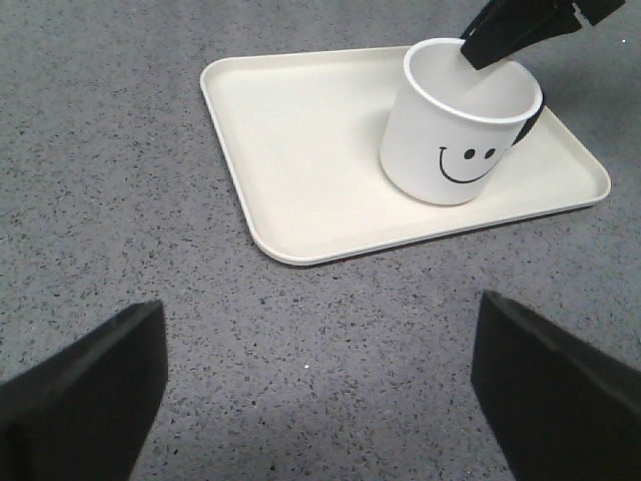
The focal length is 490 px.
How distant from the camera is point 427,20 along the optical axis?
54.8 centimetres

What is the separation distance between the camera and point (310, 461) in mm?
247

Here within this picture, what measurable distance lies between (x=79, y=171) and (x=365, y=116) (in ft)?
0.74

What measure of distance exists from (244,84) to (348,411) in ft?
0.93

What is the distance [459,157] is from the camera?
1.063ft

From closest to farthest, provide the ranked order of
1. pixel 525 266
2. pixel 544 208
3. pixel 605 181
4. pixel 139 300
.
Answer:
pixel 139 300
pixel 525 266
pixel 544 208
pixel 605 181

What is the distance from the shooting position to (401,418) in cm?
26.7

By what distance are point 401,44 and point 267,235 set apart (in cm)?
29.0

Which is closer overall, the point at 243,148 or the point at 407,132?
the point at 407,132

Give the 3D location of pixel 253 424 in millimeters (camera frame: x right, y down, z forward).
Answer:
(-35, 106, 253)

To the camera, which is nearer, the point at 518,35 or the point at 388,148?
the point at 518,35

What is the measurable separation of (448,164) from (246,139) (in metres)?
0.15

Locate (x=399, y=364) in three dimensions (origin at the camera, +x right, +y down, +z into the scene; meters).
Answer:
(0.045, 0.085, 0.286)

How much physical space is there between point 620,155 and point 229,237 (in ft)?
1.17

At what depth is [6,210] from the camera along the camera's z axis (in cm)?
31.0

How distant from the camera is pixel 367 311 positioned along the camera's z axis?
305mm

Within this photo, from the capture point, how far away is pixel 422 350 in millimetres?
294

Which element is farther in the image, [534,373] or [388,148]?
[388,148]

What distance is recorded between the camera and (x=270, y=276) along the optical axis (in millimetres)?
310

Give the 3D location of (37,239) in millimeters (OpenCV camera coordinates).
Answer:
(-172, 13, 300)

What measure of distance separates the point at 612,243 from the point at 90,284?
36.5 cm

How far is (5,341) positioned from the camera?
0.851 feet

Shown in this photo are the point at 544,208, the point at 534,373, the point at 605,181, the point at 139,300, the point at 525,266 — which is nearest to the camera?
the point at 534,373
